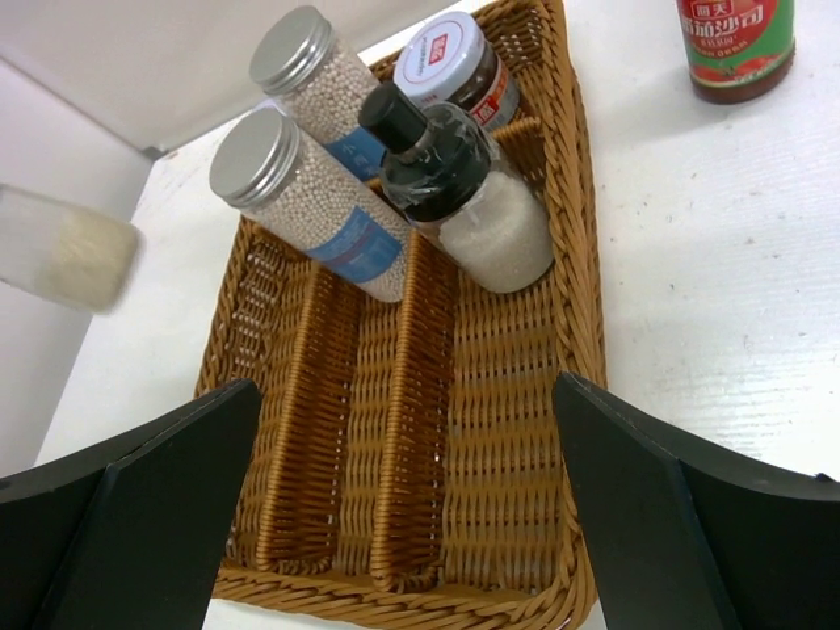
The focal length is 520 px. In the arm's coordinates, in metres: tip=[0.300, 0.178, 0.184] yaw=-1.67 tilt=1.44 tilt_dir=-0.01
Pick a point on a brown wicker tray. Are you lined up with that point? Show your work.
Brown wicker tray: at (407, 502)
Going straight down, the gripper lands at: (587, 488)
Gap right in the image ≈ -0.082 m
Gap up in the image ≈ -0.003 m
Image right, in the arm's axes = (cos(yaw), sin(yaw)) = (cos(-1.67), sin(-1.67)) = (-0.099, -0.995)
Image up, in the arm's axes = (-sin(yaw), cos(yaw)) = (0.995, -0.099)
Move = gap right * image right + gap up * image up = -0.082 * (-0.099, -0.995) + (-0.003) * (0.995, -0.099) = (0.005, 0.082) m
Target = tip + move = (0.300, 0.178) + (0.005, 0.082) = (0.305, 0.260) m
Distance to move = sqrt(0.005^2 + 0.082^2) = 0.082 m
Lined up (within 0.02 m)? 0.082 >= 0.02, so no
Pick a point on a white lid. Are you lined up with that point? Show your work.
White lid: at (441, 55)
Going straight down, the gripper lands at: (587, 488)
Gap right in the image ≈ -0.009 m
Gap up in the image ≈ 0.233 m
Image right, in the arm's axes = (cos(yaw), sin(yaw)) = (cos(-1.67), sin(-1.67)) = (-0.099, -0.995)
Image up, in the arm's axes = (-sin(yaw), cos(yaw)) = (0.995, -0.099)
Move = gap right * image right + gap up * image up = -0.009 * (-0.099, -0.995) + 0.233 * (0.995, -0.099) = (0.233, -0.014) m
Target = tip + move = (0.300, 0.178) + (0.233, -0.014) = (0.533, 0.164) m
Distance to move = sqrt(0.233^2 + (-0.014)^2) = 0.233 m
Lined up (within 0.02 m)? 0.233 >= 0.02, so no
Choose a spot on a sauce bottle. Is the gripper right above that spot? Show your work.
Sauce bottle: at (739, 40)
Going straight down, the gripper lands at: (587, 488)
Gap right in the image ≈ 0.134 m
Gap up in the image ≈ 0.199 m
Image right, in the arm's axes = (cos(yaw), sin(yaw)) = (cos(-1.67), sin(-1.67)) = (-0.099, -0.995)
Image up, in the arm's axes = (-sin(yaw), cos(yaw)) = (0.995, -0.099)
Move = gap right * image right + gap up * image up = 0.134 * (-0.099, -0.995) + 0.199 * (0.995, -0.099) = (0.185, -0.153) m
Target = tip + move = (0.300, 0.178) + (0.185, -0.153) = (0.485, 0.025) m
Distance to move = sqrt(0.185^2 + (-0.153)^2) = 0.240 m
Lined up (within 0.02 m)? 0.240 >= 0.02, so no
